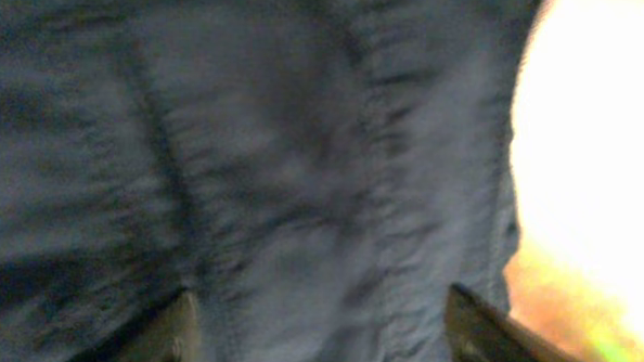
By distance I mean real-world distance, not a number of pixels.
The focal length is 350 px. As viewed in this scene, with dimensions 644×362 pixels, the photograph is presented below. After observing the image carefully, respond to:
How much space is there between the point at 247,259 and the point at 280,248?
0.052 ft

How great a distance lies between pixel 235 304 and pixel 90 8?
13.3cm

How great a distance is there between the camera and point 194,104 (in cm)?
13.0

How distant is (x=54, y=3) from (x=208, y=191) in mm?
80

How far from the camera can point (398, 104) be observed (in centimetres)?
13.7

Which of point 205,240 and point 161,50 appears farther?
point 205,240

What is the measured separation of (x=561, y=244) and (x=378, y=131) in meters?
0.114

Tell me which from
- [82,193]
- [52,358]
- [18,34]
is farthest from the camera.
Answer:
[52,358]

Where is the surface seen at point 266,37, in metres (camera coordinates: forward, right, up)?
(0.123, -0.020, 0.050)

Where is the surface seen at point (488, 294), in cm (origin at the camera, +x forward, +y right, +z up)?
(18.0, 8.6, -5.8)

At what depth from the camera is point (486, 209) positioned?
0.524ft

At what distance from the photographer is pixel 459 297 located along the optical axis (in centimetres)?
8.9

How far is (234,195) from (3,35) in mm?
93

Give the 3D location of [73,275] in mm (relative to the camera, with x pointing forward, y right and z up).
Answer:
(155, -111, -42)

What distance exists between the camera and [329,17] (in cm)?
12.2

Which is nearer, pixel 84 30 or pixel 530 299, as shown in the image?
pixel 84 30

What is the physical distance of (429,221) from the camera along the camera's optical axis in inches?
6.29

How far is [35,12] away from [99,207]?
72 mm

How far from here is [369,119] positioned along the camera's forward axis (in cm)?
13.8

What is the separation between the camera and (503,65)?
134 millimetres

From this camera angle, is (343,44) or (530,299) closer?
(343,44)

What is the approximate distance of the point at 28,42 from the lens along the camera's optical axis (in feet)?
0.385

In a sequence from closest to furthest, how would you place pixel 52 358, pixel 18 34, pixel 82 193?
pixel 18 34 → pixel 82 193 → pixel 52 358
